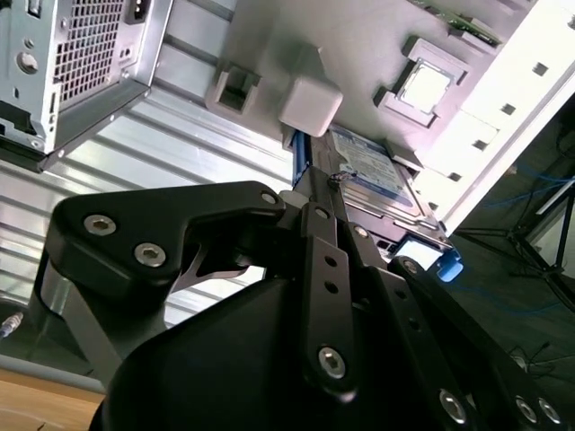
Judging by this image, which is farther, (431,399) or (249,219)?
(249,219)

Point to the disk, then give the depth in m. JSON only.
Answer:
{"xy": [374, 180], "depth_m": 0.257}

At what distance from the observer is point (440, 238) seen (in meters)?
0.231

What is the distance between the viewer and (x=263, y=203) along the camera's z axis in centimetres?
11.5

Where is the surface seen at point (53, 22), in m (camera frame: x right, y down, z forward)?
(-0.098, -0.080, 0.148)

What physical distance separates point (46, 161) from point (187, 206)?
0.142 metres

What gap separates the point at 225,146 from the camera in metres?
0.361

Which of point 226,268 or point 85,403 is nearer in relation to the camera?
point 226,268

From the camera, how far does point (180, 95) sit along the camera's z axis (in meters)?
0.334

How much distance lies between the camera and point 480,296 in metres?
1.546

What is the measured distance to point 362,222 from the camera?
220mm

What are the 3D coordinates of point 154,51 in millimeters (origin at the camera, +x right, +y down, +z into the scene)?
(-113, -140, 304)

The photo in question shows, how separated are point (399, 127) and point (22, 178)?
1.314 ft

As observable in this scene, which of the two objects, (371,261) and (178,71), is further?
(178,71)

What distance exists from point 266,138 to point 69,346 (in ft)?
0.968

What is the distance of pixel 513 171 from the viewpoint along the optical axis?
1259 mm

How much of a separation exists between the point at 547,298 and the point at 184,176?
5.827 feet

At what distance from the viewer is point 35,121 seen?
171 mm
